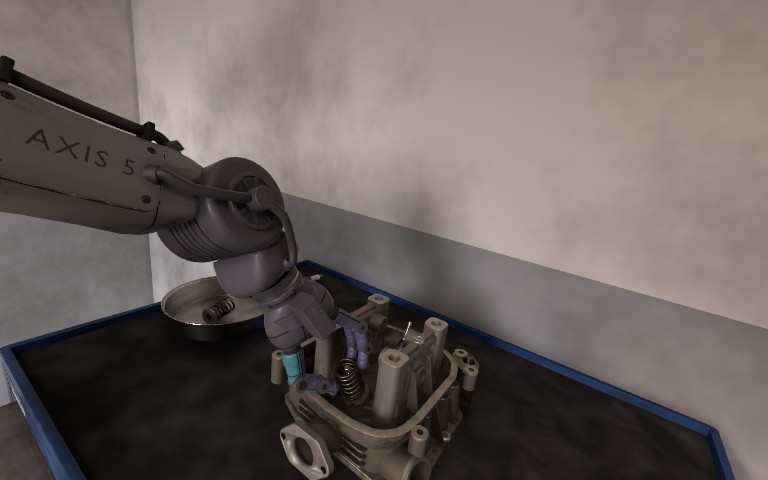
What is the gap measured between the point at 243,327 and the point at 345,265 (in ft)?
0.910

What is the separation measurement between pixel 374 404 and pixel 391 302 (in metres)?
0.324

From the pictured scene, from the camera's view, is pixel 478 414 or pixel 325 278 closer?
pixel 478 414

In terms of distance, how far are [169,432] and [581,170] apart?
1.747 ft

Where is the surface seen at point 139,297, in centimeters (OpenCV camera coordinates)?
(-88.0, 20.7, 123.7)

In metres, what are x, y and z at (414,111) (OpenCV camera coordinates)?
(0.049, -0.206, 0.550)

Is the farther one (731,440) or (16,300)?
(16,300)

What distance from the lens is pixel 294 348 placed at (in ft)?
0.878

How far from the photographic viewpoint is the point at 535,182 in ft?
1.528

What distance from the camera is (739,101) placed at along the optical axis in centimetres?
34.6

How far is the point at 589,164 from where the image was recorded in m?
0.427

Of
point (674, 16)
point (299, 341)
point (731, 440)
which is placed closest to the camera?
point (299, 341)

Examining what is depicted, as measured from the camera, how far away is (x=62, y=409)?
0.327 m

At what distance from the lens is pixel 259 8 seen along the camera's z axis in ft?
2.327

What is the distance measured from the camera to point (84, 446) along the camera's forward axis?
0.967ft

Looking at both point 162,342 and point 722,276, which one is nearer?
point 722,276

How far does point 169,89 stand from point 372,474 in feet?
3.579

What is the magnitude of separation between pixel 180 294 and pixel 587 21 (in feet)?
2.094

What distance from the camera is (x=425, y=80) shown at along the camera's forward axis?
53.1cm

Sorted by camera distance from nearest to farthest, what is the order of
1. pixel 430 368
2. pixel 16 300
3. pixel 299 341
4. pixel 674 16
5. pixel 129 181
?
pixel 129 181 < pixel 299 341 < pixel 430 368 < pixel 674 16 < pixel 16 300

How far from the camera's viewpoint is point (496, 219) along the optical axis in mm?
504

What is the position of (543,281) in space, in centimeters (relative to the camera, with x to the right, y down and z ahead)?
(22.3, 5.8, 48.1)

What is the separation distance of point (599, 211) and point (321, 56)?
53.4 centimetres
